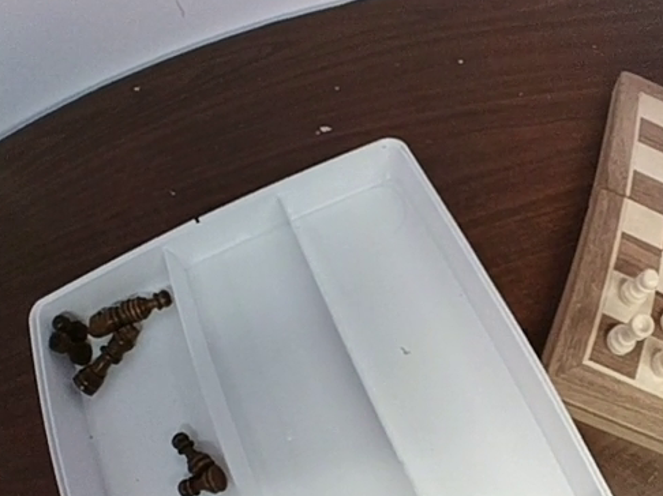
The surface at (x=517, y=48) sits 15 inches from the camera.
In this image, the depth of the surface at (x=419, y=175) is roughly 10 inches.
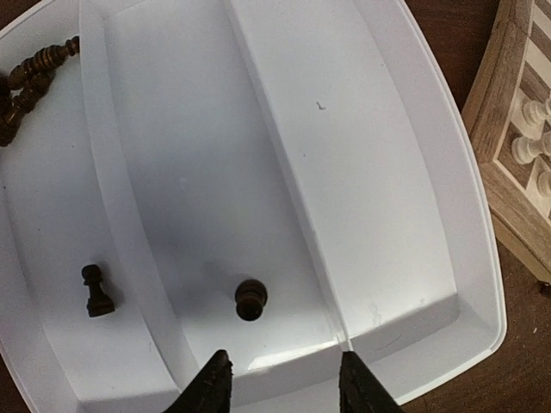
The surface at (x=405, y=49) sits 5 inches from the camera.
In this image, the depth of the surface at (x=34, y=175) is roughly 5 inches.
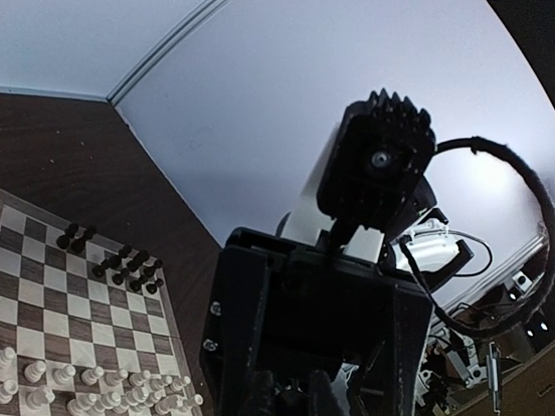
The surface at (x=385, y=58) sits 29 inches from the camera.
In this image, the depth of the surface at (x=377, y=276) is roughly 6 inches.
